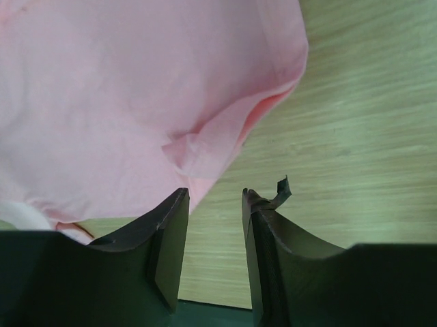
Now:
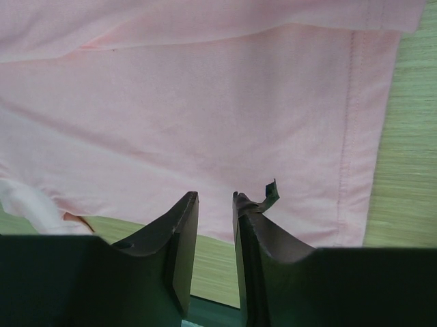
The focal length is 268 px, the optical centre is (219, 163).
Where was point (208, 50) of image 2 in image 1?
out of view
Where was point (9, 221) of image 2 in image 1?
hidden
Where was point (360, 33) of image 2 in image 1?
out of view
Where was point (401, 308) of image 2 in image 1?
on the gripper
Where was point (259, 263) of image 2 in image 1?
on the gripper
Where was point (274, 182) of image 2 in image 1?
moved
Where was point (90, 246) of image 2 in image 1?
on the gripper
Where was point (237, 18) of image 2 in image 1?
out of view
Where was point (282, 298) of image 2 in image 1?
on the gripper
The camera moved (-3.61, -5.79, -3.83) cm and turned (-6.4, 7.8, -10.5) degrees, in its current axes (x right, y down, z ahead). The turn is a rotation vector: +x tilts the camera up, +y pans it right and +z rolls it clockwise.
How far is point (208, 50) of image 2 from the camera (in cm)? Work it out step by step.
Match in image 1: out of view, so can't triangulate
Estimated depth: about 18.5 cm
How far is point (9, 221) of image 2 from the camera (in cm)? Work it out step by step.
Match in image 1: hidden, so can't triangulate
Estimated depth: about 55.6 cm
